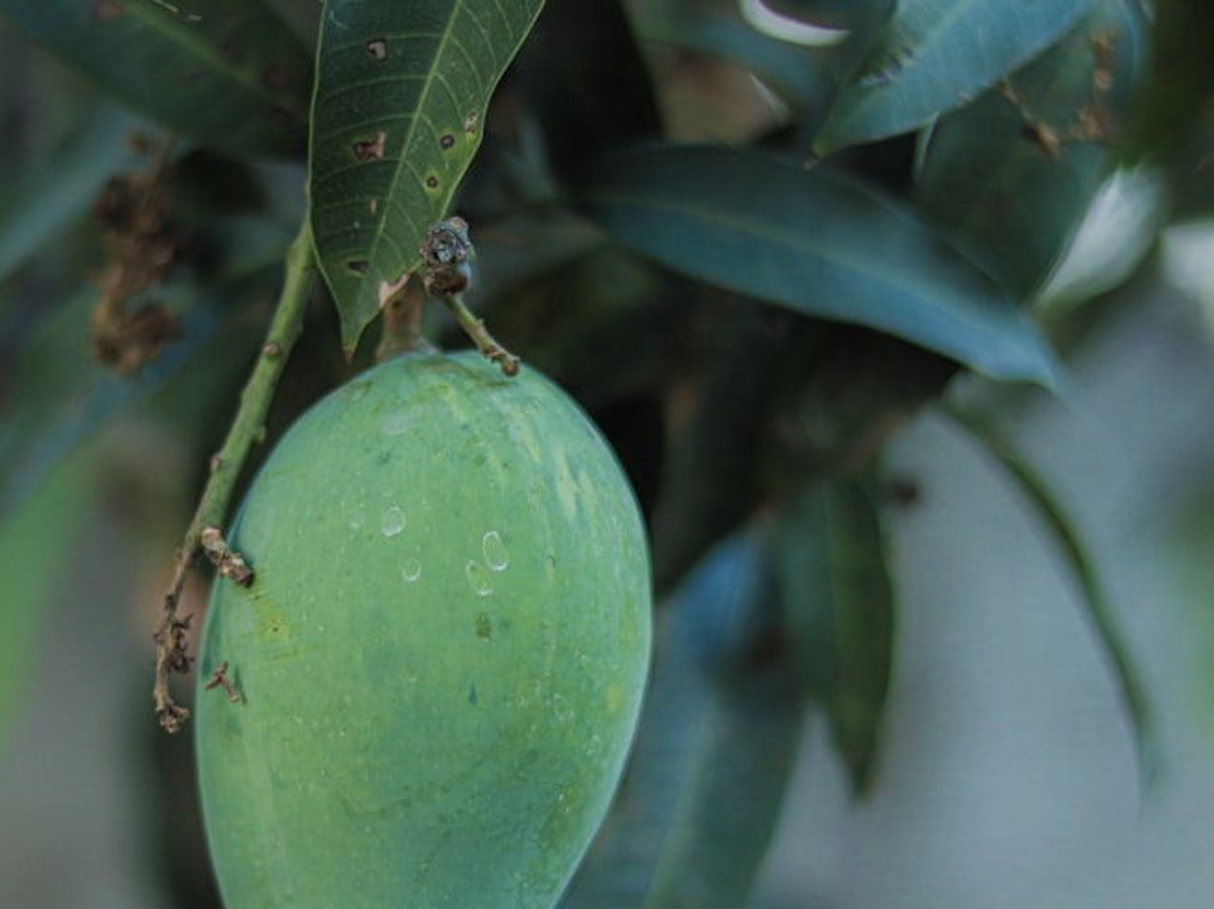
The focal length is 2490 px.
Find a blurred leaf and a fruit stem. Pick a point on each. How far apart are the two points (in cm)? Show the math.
Blurred leaf: at (678, 832), depth ≈ 53.6 cm
Fruit stem: at (229, 476), depth ≈ 38.1 cm
Offset in the image plane ≈ 10.4 cm
Depth offset = 53.6 - 38.1 = 15.5 cm
Total distance = √(offset in the image plane² + depth offset²) = √(10.4² + 15.5²) = 18.7 cm
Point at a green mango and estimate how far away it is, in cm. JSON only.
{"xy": [417, 696], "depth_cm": 36.5}
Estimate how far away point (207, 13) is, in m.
0.43
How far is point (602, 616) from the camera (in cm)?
38.1
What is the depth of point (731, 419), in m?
0.48
